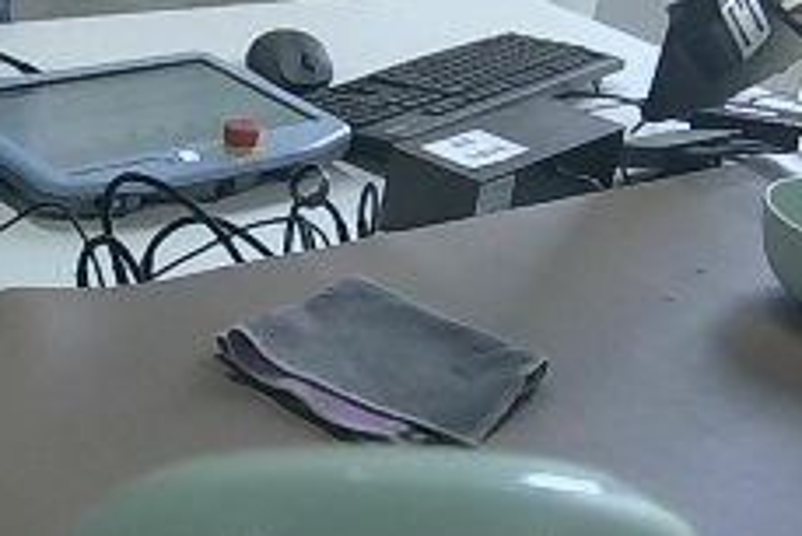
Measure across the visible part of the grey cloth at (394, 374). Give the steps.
Real span ≈ 12.9 cm
Endpoints: (261, 315), (497, 420)
Span in pixels = √((497 − 261)² + (420 − 315)²) = 258 px
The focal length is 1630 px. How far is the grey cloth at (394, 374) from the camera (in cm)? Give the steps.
Distance from the camera = focal length × real span ÷ span in pixels = 1630 × 12.9 ÷ 258 = 81.5 cm
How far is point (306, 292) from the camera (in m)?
0.877
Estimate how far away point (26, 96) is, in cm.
131.5
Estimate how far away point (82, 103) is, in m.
1.315
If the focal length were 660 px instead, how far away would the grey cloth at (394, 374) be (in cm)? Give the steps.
Distance from the camera = focal length × real span ÷ span in pixels = 660 × 12.9 ÷ 258 = 33.0 cm
